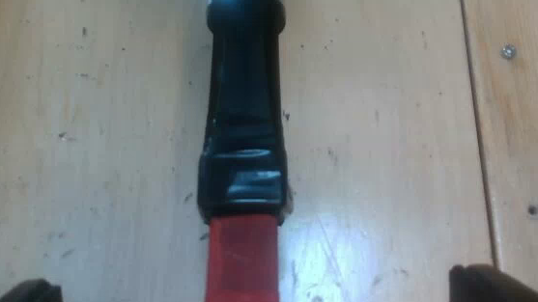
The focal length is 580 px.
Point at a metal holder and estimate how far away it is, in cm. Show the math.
Pixel: (243, 108)
Opposite edges: (198, 165), (286, 165)
Size in the image = 286 - 198 = 88 px
Actual size ≈ 2.5 cm
Distance from the camera = focal length · actual size / size in the image = 580 · 2.5 / 88 = 16.5 cm
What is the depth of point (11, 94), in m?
0.275
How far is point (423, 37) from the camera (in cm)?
26.5
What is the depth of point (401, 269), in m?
0.238
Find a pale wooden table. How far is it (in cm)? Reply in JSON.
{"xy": [65, 127], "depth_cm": 26.8}
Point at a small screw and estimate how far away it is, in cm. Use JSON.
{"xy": [508, 51], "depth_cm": 25.7}
